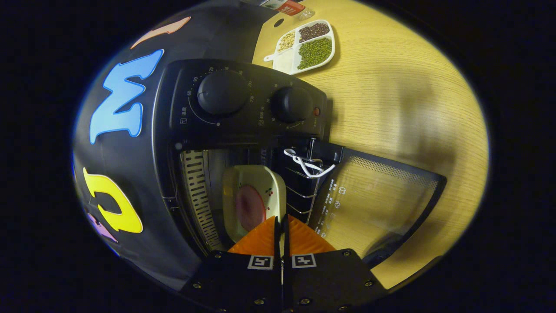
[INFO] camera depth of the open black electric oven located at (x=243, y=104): 9 centimeters
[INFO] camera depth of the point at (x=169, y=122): 7 centimeters
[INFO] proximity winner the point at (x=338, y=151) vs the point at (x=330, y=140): the point at (x=338, y=151)
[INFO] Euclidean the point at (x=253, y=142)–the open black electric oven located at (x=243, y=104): 4 centimeters
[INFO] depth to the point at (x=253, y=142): 11 centimeters
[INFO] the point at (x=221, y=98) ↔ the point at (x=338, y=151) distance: 12 centimeters
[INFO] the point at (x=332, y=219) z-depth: 18 centimeters
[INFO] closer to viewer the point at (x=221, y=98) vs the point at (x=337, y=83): the point at (x=221, y=98)
